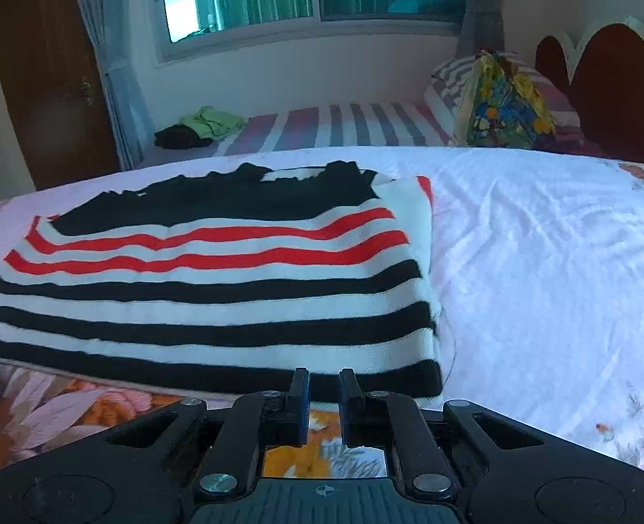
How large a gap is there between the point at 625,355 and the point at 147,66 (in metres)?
2.06

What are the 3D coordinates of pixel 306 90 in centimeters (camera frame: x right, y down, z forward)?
(-8.0, -85.3, 165.5)

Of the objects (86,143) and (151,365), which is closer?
(151,365)

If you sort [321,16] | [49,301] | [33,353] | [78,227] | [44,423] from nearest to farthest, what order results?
[44,423]
[33,353]
[49,301]
[78,227]
[321,16]

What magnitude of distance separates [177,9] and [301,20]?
2.159 feet

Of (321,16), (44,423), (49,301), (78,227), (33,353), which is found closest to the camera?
(44,423)

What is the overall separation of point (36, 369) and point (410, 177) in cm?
38.5

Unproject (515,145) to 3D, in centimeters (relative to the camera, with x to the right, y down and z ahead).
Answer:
(64.6, -40.3, 104.5)

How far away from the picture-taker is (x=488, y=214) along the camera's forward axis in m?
0.33

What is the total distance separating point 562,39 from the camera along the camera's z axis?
115.4 cm

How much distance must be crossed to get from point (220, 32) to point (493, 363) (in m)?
1.88

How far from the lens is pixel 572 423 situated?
0.15 meters

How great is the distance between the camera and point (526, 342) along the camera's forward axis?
207 mm

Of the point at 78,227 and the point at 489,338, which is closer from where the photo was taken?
the point at 489,338

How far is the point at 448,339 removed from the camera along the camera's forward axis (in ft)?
0.71

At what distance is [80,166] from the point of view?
5.700 feet

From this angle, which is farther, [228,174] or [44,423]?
[228,174]

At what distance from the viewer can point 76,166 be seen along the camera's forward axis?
1.74 meters

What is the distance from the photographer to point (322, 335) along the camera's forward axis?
0.20 m

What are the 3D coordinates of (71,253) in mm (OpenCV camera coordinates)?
(-270, -15, 321)

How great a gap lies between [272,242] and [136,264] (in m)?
0.12

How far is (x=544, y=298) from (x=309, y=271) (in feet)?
0.59

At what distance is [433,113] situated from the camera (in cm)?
142.1
